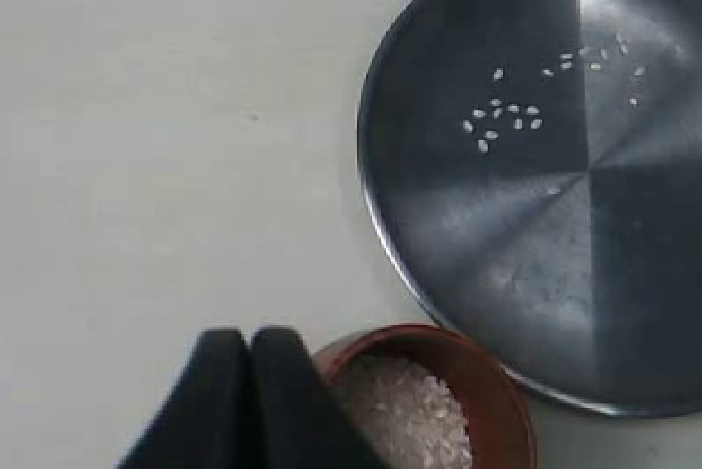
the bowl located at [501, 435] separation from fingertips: 188 mm
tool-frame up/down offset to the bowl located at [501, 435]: 108 mm down
